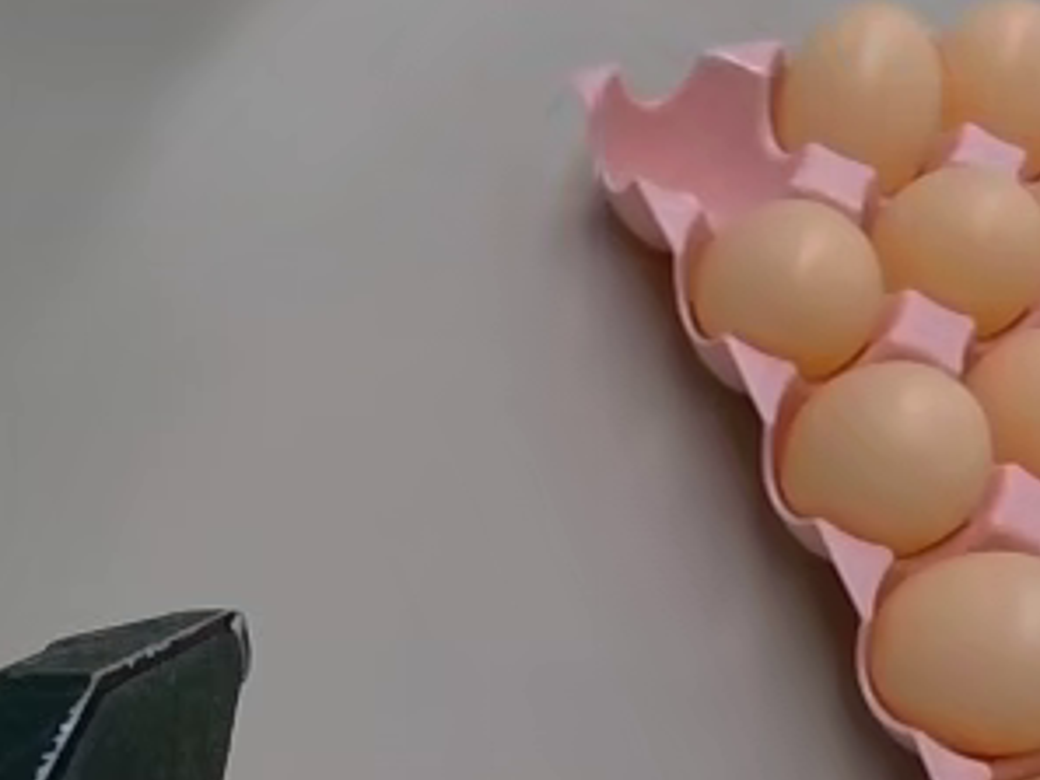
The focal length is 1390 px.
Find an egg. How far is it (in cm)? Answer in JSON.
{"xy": [985, 638], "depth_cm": 25.5}
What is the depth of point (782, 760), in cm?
28.0
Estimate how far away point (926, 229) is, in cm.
30.3
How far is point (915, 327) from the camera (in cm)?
29.6
